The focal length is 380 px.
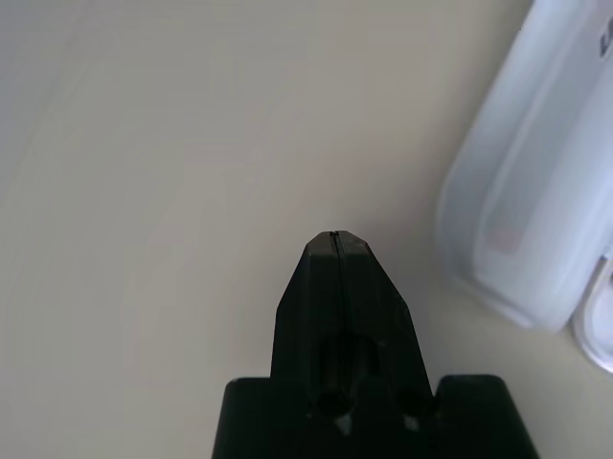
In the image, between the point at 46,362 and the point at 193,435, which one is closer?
the point at 193,435

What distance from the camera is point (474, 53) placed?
0.163 m

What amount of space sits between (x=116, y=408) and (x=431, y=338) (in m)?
0.163

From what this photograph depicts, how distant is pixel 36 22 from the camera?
1.086ft

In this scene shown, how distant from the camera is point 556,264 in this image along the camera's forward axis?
127mm

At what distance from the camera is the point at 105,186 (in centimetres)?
23.9

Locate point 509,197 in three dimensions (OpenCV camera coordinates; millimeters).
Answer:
(76, -13, 141)

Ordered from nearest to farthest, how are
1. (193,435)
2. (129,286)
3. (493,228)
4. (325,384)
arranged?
(325,384) < (493,228) < (193,435) < (129,286)

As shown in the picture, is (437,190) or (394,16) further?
(394,16)

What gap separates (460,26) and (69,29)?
30.5cm

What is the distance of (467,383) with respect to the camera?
6.2 centimetres

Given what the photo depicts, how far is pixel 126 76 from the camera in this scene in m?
0.259

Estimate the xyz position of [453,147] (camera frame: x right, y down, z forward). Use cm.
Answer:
(6.1, -3.5, 15.7)

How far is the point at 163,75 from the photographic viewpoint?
0.243 metres

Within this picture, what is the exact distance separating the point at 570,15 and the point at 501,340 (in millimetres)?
130

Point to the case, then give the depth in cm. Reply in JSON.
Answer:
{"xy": [532, 192], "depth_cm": 13.7}

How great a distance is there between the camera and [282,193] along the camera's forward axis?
0.185 m

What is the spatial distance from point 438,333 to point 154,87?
0.733ft
